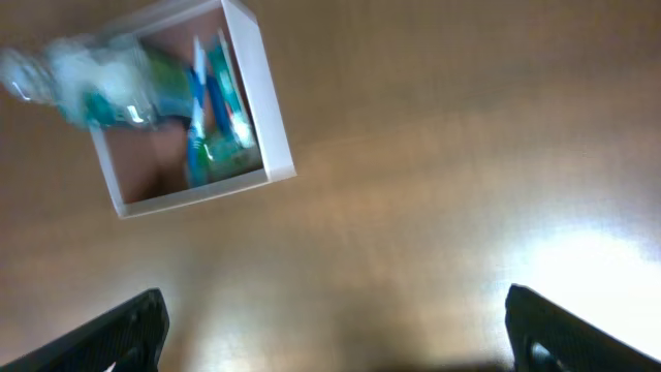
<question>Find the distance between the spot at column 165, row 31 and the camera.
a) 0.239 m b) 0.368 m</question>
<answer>b</answer>
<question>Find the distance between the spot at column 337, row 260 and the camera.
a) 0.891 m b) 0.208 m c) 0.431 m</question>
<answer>c</answer>
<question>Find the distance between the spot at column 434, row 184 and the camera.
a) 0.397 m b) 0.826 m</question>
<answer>a</answer>
